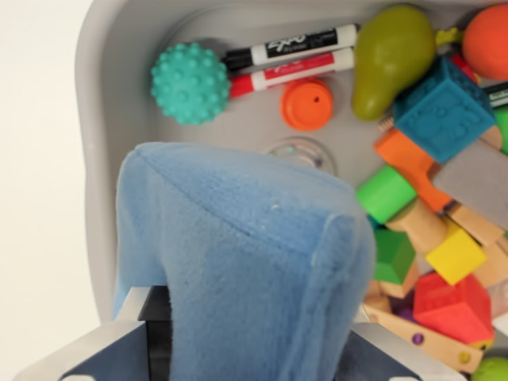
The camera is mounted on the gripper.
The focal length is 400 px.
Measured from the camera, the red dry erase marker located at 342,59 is 36.2 centimeters away.
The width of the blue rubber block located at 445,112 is 7.1 centimeters.
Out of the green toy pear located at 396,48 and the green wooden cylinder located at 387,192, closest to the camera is the green toy pear.
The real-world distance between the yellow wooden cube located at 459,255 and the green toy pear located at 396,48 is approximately 21.1 centimeters.
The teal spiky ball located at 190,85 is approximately 6.5 centimeters in width.
